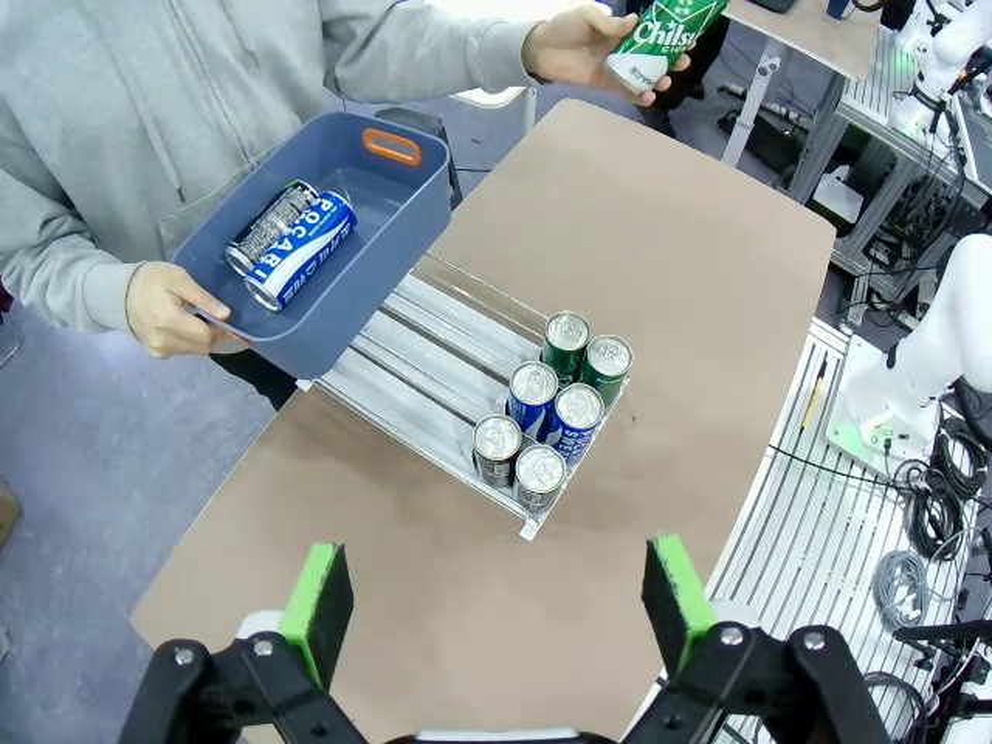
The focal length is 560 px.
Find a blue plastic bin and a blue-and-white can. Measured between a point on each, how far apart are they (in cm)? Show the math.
Blue plastic bin: at (388, 166), depth: about 61.1 cm
Blue-and-white can: at (577, 419), depth: about 57.5 cm
Offset across the image: about 35.7 cm
Depth offset = 61.1 - 57.5 = 3.6 cm
Straight-line distance = sqrt(offset across the image^2 + depth offset^2) = sqrt(35.7^2 + 3.6^2) = 35.9 cm
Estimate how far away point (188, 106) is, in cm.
47.7
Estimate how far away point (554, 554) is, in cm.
65.1
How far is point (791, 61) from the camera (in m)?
2.69
